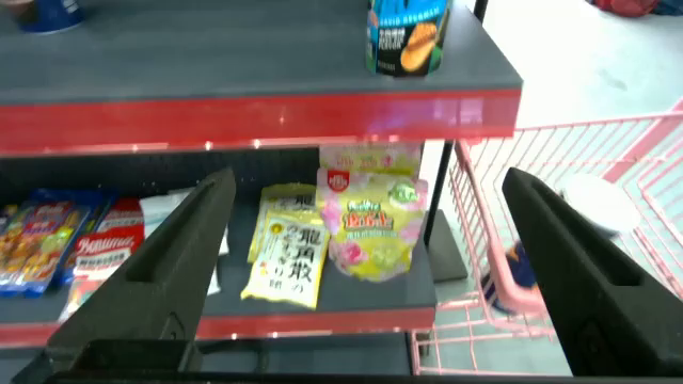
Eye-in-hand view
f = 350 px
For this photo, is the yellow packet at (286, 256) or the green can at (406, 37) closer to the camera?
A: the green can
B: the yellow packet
A

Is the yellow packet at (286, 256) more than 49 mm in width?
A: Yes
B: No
A

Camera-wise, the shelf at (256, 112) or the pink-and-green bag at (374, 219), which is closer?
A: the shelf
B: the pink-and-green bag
A

